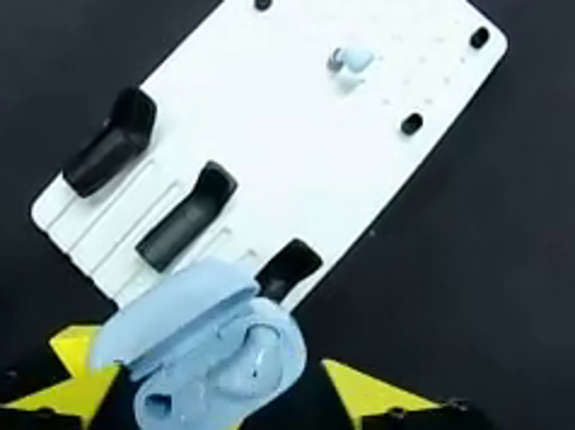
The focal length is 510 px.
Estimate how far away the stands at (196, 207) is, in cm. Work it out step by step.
Physical size ≈ 6.7 cm
Edge pixels: (147, 264), (229, 171)
Size in pixels = √((229 - 147)² + (264 - 171)²) = 124 px
Depth = focal length · physical size / size in pixels = 510 · 6.7 / 124 = 27.6 cm
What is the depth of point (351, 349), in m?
0.29
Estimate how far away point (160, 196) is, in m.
0.30
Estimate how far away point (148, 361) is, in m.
0.12
